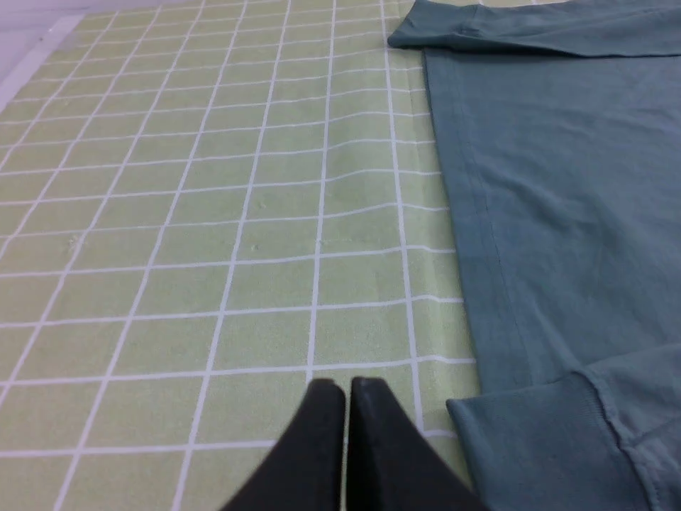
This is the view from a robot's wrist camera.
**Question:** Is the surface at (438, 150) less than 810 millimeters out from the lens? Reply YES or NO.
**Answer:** YES.

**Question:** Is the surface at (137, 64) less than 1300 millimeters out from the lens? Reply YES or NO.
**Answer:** YES.

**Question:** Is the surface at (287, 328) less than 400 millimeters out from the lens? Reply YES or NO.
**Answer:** YES.

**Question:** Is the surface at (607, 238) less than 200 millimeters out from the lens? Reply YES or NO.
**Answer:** NO.

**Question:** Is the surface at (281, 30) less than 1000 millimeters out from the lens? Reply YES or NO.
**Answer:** YES.

